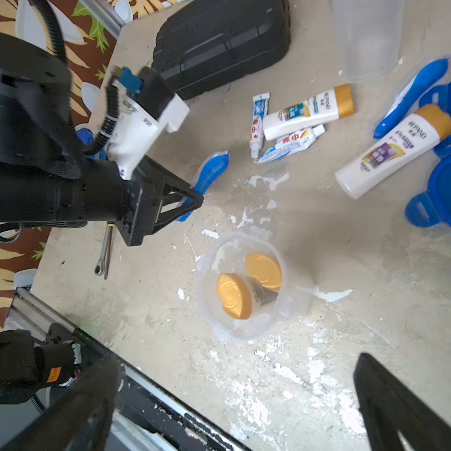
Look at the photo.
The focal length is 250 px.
The physical width of the white bottle at (425,127) comes out to 36 mm.
